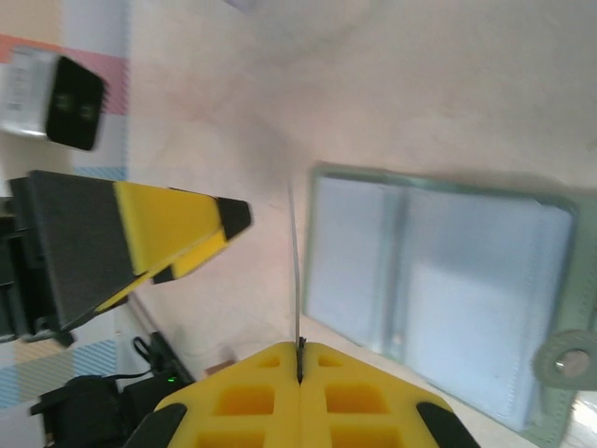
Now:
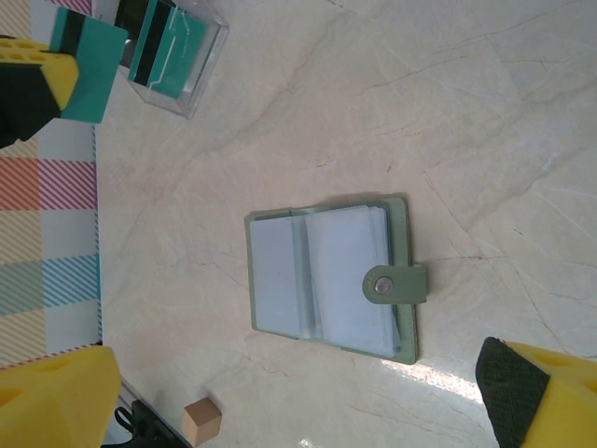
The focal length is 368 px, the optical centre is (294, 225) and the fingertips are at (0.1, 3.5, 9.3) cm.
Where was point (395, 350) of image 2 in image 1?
[526, 423]
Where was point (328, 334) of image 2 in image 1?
[413, 362]
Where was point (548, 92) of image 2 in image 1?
out of view
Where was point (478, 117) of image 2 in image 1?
out of view
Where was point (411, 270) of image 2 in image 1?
out of view
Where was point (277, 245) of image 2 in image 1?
[355, 219]
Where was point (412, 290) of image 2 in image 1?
out of view
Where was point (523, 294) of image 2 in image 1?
out of view
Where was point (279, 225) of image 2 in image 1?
[363, 192]
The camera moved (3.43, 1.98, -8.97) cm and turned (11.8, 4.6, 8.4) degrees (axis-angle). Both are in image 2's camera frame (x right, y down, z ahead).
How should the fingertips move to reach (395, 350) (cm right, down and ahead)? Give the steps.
In image 1: (526, 423)
Lens distortion: small
Corrected for the turn = (526, 423) rotated by (-11.8, -4.6, -8.4) degrees = (547, 480)
Shift in x = 547 − 395 = 152 px
Pixels from centre = 547 − 294 = 253 px
Depth = (focal length × move right − pixels from centre × move ahead) ÷ shift = (368 × 3.43 − 253 × (-8.97)) ÷ 152 = (1262.24 − (-2269.41)) ÷ 152 = 3531.65 ÷ 152 = 23.2 cm
Right of the camera = (x − centre x) × depth ÷ focal length = (395 − 294) × 23.2 ÷ 368 = 6.4 cm
Down from the camera = (y − centre y) × depth ÷ focal length = (350 − 225) × 23.2 ÷ 368 = 7.9 cm
Offset = (right, down, depth) − fingertips = (6.4, 7.9, 23.2) − (0.1, 3.5, 9.3) = (6.3, 4.4, 13.9) cm
Would closing now pinch that exact spot? no
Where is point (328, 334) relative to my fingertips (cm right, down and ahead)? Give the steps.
In image 1: (413, 362)
Lens distortion: small
Corrected for the turn = (413, 362) rotated by (-11.8, -4.6, -8.4) degrees = (417, 432)
Shift in y = 432 − 334 = 98 px
Pixels from centre = 432 − 225 = 207 px
Depth = (focal length × move down − pixels from centre × move ahead) ÷ shift = (368 × 1.98 − 207 × (-8.97)) ÷ 98 = (728.64 − (-1856.79)) ÷ 98 = 2585.43 ÷ 98 = 26.4 cm
Right of the camera = (x − centre x) × depth ÷ focal length = (328 − 294) × 26.4 ÷ 368 = 2.4 cm
Down from the camera = (y − centre y) × depth ÷ focal length = (334 − 225) × 26.4 ÷ 368 = 7.8 cm
Offset = (right, down, depth) − fingertips = (2.4, 7.8, 26.4) − (0.1, 3.5, 9.3) = (2.3, 4.3, 17.1) cm
Would closing now pinch that exact spot? no
